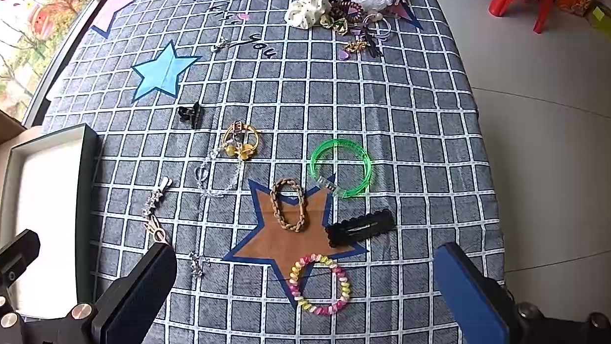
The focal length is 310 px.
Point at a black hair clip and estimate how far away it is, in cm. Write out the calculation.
Position in the image: (361, 227)
Edge pixels: (328, 239), (395, 218)
Size in pixels = sqrt((395 - 328)**2 + (239 - 218)**2) = 70 px
Real size ~ 8.6 cm
Depth = focal length * real size / size in pixels = 310 * 8.6 / 70 = 38.1 cm
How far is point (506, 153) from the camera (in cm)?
101.0
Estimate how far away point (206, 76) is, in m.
0.454
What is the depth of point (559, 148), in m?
1.014
